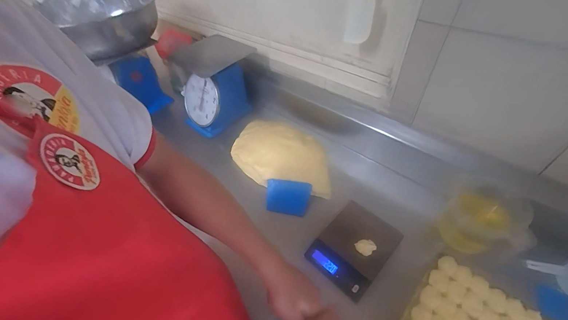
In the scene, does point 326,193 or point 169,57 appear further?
point 169,57

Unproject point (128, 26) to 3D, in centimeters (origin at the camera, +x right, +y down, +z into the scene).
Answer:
(-54.0, -46.2, 90.0)

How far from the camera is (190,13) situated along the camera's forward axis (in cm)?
130.8

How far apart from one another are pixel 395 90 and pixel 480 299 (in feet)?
1.742

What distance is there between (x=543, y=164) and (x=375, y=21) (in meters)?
0.544

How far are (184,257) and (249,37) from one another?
1.011 metres

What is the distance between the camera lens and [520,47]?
1.661 ft

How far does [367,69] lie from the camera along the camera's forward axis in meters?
0.811

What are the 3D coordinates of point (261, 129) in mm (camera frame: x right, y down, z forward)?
(-81, -108, 921)

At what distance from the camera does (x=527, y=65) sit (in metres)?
0.514

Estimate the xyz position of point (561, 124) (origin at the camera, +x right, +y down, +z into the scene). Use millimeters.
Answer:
(558, -72, 522)

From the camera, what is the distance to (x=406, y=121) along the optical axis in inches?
28.64

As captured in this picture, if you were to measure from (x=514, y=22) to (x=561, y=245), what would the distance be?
1.618 ft

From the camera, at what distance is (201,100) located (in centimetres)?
100.2

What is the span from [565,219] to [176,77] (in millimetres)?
1372

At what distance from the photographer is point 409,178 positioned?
31.25 inches

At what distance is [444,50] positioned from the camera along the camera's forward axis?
591 mm

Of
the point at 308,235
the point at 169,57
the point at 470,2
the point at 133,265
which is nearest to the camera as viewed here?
the point at 133,265

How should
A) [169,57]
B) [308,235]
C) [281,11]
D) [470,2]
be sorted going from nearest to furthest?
[470,2] → [308,235] → [281,11] → [169,57]

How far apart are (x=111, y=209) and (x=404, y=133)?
0.709 metres

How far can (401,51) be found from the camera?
0.697 m

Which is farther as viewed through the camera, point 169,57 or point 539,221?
point 169,57

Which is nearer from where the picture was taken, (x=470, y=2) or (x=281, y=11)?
(x=470, y=2)
